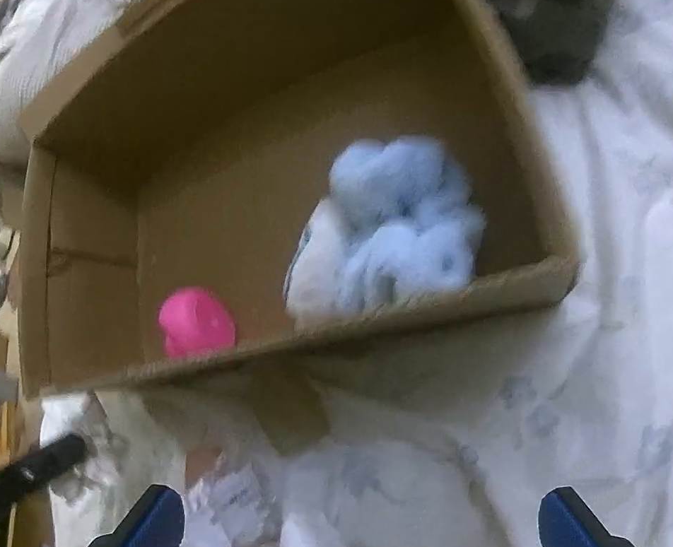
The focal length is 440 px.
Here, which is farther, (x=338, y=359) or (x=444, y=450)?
(x=338, y=359)

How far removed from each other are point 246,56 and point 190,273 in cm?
14.7

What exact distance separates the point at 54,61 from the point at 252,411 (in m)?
0.540

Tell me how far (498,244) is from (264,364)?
0.441ft

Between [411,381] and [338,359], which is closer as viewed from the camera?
[411,381]

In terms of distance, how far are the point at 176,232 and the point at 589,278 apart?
0.263 meters

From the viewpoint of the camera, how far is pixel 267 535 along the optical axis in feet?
0.610

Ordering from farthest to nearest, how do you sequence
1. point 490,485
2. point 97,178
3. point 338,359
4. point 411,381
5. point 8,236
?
point 8,236 → point 97,178 → point 338,359 → point 411,381 → point 490,485

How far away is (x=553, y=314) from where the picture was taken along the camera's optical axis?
0.170 meters

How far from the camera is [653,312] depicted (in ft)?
0.474

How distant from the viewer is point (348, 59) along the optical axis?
0.255 metres

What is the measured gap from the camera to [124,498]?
256 mm

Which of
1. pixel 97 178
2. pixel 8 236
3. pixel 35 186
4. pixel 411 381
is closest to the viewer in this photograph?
pixel 411 381

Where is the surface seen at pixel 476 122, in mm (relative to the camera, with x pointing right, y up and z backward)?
(70, 81, -208)

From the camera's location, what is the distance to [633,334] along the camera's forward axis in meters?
0.144

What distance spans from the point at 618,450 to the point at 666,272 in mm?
81

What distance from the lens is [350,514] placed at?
178 mm

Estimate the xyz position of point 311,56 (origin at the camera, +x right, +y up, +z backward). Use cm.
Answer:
(-1.7, 13.8, -25.0)

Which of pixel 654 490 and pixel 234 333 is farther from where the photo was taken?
pixel 234 333

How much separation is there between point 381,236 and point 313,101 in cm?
13.7

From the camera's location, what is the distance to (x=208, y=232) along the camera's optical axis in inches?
11.16

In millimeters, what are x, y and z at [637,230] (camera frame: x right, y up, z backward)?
(135, 27, -164)

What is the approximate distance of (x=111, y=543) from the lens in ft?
0.233
